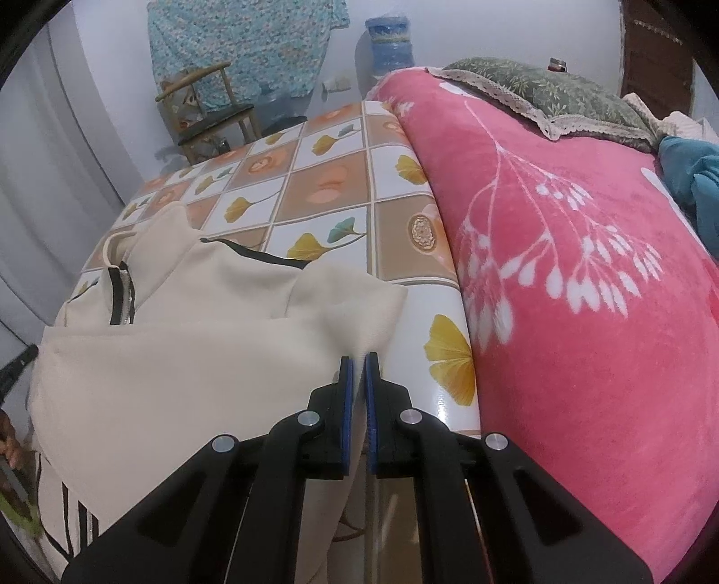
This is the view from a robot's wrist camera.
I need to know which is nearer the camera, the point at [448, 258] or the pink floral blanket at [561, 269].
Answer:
the pink floral blanket at [561, 269]
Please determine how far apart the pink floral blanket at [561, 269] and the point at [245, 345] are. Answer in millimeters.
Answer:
186 millimeters
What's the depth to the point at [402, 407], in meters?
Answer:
0.08 meters
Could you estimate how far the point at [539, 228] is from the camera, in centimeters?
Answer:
15 centimeters
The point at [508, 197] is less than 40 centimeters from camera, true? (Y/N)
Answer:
Y
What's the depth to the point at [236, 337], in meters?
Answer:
0.15 meters
